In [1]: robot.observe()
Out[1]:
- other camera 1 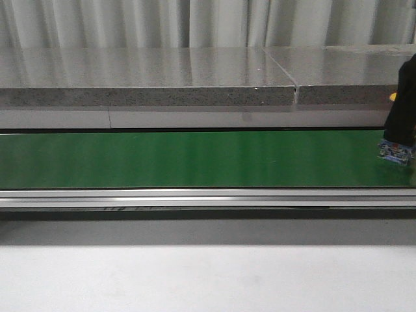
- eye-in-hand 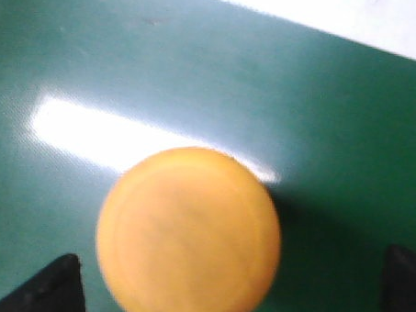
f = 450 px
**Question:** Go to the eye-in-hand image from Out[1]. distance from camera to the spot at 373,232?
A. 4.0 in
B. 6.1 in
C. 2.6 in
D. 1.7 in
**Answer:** B

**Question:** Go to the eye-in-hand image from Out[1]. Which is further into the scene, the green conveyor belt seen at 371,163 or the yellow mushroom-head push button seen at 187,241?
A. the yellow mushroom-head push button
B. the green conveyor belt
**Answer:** B

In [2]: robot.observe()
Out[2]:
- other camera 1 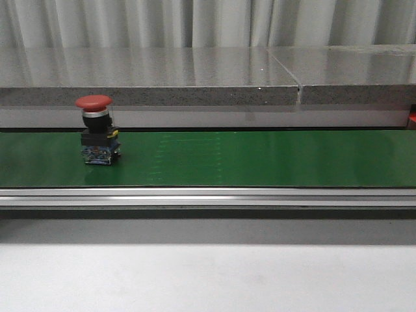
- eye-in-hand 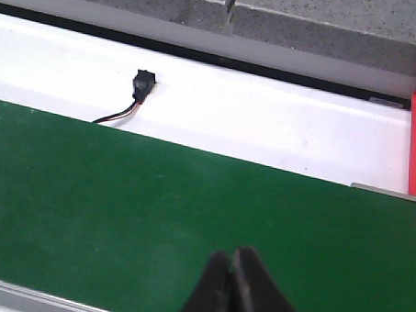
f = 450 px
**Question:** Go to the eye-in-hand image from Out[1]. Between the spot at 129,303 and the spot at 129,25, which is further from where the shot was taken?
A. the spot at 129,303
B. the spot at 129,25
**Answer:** B

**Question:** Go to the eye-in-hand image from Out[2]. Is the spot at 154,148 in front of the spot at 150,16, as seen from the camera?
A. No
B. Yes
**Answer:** B

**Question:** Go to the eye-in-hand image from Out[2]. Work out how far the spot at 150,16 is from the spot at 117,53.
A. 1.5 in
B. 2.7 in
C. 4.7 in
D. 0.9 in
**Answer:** B

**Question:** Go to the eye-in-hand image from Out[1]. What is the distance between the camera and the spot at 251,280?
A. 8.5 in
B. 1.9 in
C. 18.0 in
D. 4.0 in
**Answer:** D

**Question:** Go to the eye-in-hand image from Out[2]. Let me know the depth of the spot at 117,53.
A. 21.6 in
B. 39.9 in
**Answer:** A

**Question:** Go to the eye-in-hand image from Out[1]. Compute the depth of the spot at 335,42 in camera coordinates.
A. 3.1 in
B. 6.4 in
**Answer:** B

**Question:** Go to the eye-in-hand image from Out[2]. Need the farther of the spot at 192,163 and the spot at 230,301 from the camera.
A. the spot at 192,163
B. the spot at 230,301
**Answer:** A

